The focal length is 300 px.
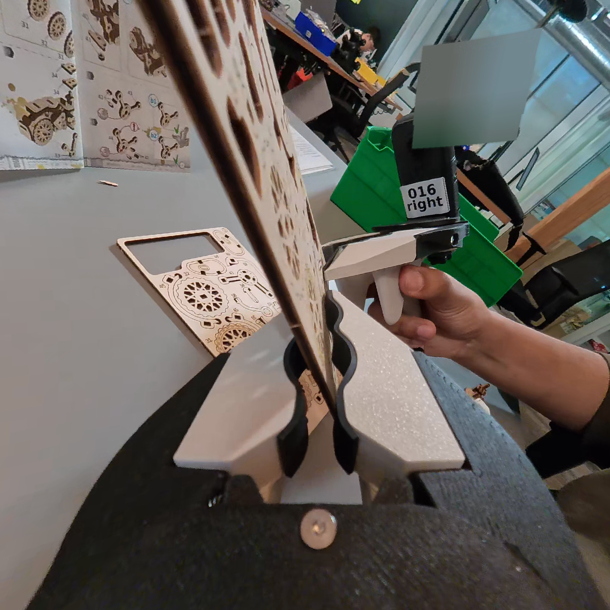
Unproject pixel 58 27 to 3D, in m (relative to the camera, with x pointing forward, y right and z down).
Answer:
(0.179, -0.129, -0.146)

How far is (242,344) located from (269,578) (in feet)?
0.211

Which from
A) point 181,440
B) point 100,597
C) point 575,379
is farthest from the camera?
point 575,379

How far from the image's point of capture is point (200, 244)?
0.235 metres

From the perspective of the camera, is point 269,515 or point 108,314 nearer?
point 269,515

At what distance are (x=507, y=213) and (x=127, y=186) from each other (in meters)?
1.739

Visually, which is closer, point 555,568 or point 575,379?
point 555,568

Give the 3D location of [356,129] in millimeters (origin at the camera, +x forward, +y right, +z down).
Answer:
(3214, 555, -1796)

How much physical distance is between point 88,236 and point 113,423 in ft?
0.377

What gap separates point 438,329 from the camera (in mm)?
267

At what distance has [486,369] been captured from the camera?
0.300 metres

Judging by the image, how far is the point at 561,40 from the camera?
4634mm

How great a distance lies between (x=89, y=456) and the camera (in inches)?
4.70

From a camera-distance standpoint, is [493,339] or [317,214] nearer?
[493,339]

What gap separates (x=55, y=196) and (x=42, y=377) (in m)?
0.122

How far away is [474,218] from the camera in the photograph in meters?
0.555

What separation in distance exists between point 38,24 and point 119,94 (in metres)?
0.052

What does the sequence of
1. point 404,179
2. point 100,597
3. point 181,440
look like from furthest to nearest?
point 404,179 → point 181,440 → point 100,597

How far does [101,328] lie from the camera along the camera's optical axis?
0.156 m

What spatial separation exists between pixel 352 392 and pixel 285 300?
32 millimetres

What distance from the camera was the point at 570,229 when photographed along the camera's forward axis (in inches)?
86.80

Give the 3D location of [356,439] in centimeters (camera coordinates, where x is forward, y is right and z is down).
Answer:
(6.7, 1.2, 3.1)

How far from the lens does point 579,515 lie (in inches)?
9.00
